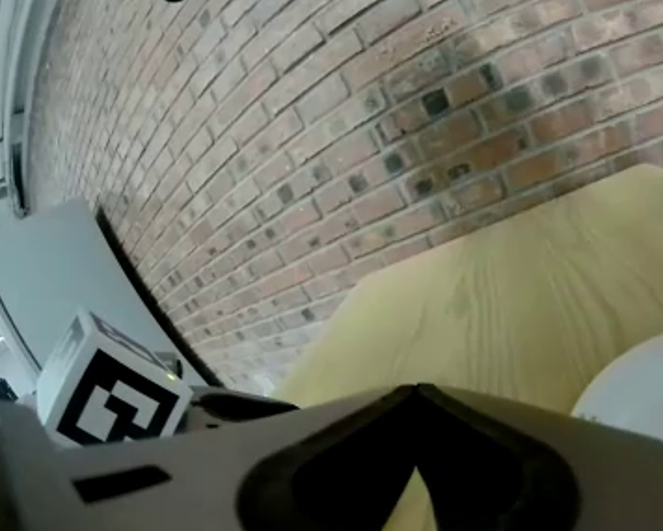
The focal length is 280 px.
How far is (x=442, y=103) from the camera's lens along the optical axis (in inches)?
15.87

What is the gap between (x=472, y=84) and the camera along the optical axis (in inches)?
14.36

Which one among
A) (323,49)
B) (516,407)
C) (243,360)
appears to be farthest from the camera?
(243,360)

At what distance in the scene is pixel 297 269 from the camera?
0.74 meters

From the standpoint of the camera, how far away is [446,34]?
345 mm

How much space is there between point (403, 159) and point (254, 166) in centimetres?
35.6

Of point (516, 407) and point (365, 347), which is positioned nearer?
point (516, 407)

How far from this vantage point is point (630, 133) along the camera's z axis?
0.26 m

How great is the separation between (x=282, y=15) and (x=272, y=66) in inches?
4.08

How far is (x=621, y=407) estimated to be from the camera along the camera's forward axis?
91 mm

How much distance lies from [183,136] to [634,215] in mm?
963

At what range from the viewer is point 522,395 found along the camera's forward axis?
0.15m

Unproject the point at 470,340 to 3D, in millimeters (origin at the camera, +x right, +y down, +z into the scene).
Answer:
(127, 73, 239)

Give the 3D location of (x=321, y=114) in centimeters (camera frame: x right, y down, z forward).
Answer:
(-3.1, -29.2, 51.7)

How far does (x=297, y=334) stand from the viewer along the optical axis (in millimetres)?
870

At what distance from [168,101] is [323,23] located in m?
0.51

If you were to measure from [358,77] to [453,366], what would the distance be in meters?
0.49

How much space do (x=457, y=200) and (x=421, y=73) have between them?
236mm

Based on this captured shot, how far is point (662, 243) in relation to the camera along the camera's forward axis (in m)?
0.14

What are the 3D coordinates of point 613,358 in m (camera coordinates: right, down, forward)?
(0.176, 0.067, 0.119)

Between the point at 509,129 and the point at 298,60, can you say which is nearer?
the point at 509,129

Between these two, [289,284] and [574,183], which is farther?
[289,284]

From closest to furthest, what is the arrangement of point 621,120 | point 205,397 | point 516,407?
point 516,407, point 205,397, point 621,120
